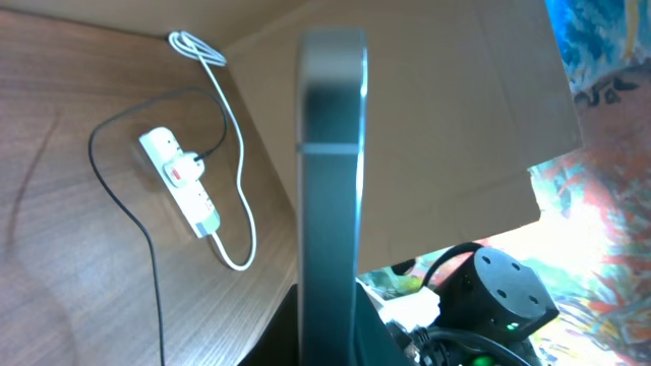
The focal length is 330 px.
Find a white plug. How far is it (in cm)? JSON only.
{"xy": [184, 169], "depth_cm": 54.4}
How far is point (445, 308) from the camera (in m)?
0.248
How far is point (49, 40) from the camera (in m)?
0.459
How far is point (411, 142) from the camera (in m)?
0.890
